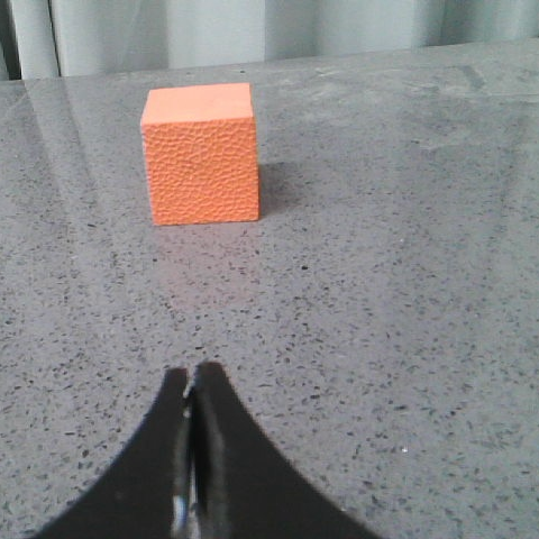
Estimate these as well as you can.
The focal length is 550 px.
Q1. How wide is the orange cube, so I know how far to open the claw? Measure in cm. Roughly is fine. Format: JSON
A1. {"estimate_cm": 6}

